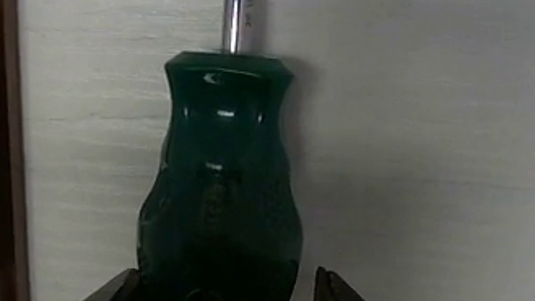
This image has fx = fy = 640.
Q1. How far the fingers are from the stubby green-handled screwdriver at (218, 223)?
A1. Something like 33 mm.

